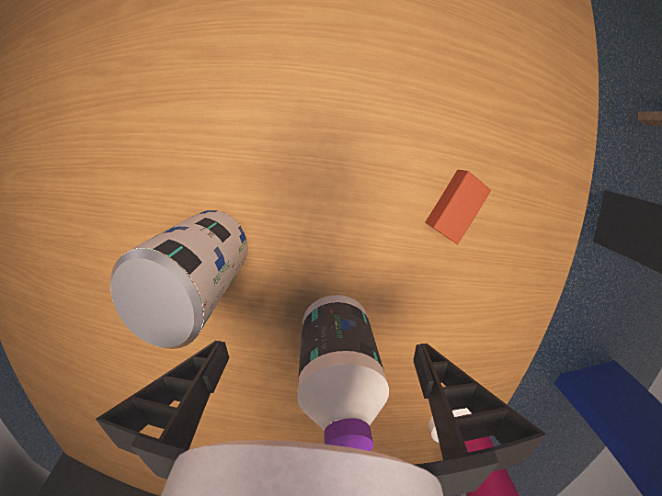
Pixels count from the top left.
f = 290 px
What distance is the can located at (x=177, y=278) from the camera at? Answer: Roughly 14 centimeters from the viewpoint.
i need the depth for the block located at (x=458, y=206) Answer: About 23 centimeters.
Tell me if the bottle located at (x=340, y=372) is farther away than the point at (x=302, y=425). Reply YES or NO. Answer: NO
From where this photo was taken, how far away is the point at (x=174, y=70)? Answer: About 20 centimeters.
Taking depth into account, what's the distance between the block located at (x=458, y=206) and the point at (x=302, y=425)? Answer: Looks like 33 centimeters.
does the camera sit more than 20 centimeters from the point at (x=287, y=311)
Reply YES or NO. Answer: YES
